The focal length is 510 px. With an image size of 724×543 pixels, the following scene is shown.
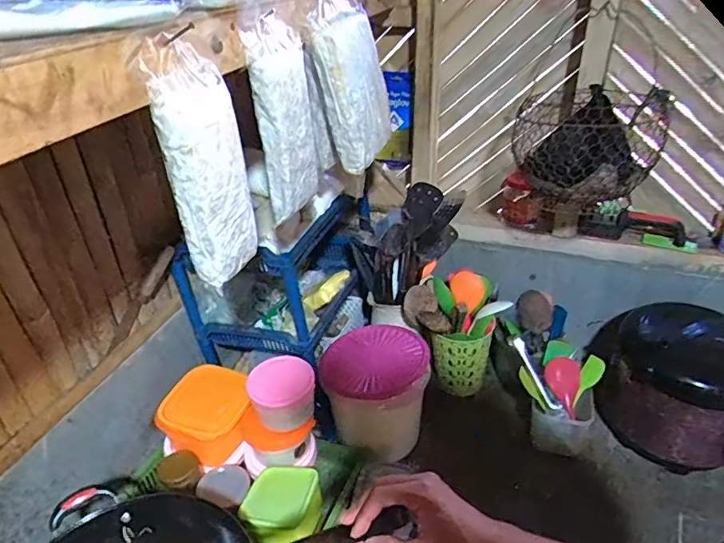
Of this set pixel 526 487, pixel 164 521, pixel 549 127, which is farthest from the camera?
pixel 526 487

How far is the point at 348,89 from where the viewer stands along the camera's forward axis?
0.712 meters

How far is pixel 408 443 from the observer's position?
3.116 feet

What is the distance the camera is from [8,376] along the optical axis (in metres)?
0.713

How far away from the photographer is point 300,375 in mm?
890

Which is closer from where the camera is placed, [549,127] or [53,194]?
[53,194]

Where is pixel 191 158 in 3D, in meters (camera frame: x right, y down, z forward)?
(-0.155, -0.103, 0.472)

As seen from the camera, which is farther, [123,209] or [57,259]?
[123,209]

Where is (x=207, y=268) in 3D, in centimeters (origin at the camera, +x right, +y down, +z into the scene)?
(-16.2, -0.3, 54.2)

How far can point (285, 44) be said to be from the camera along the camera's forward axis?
61.8 centimetres

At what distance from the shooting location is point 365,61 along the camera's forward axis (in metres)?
0.759

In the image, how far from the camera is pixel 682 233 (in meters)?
1.033

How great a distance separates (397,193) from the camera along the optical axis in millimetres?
1235

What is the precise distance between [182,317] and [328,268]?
0.385 metres

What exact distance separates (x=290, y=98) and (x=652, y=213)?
80.6 cm

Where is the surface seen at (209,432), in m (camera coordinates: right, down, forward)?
(-0.265, 0.280, 0.900)

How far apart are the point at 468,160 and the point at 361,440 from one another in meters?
0.662

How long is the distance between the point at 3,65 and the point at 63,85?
1.70 inches

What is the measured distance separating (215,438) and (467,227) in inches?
26.91

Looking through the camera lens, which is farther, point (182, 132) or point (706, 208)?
point (706, 208)

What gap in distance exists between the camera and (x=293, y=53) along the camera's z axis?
628 millimetres

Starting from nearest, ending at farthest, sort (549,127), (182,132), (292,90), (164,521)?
(182,132) → (292,90) → (164,521) → (549,127)

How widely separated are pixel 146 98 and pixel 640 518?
1.023 m
